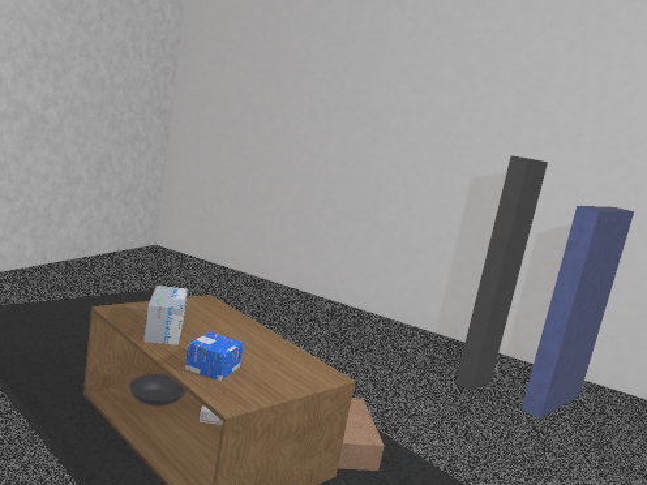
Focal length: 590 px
> The box at pixel (214,356) is how far from the camera? Reply in plain English.
The box at pixel (214,356) is at a depth of 1011mm.
> The bowl at pixel (157,390) or the surface at (69,333): which one is nearer the camera? Reply in plain English.
Measured from the camera, the closer of the bowl at pixel (157,390) and the surface at (69,333) is the bowl at pixel (157,390).
> How far does the camera sit from the surface at (348,386)? Reply in plain English.
The z-distance from the camera to the surface at (348,386) is 1093mm.
> What distance is the surface at (352,442) from the camera at? Reply in plain English.
In this image, the depth of the surface at (352,442) is roughly 1167mm.
> I need to know which is nearer the camera, the surface at (108,368) or the surface at (307,450). Reply in plain English.
The nearer to the camera, of the surface at (108,368) and the surface at (307,450), is the surface at (307,450).
